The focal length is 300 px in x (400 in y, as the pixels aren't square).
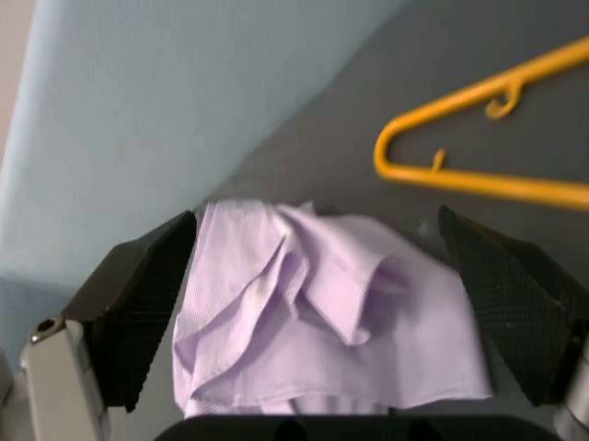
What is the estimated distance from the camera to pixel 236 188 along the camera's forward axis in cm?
59.3

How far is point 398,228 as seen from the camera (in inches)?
10.54

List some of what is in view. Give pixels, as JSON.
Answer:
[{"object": "hanger", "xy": [487, 138]}, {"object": "shirt", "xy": [321, 304]}]

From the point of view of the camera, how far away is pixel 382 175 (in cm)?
30.0
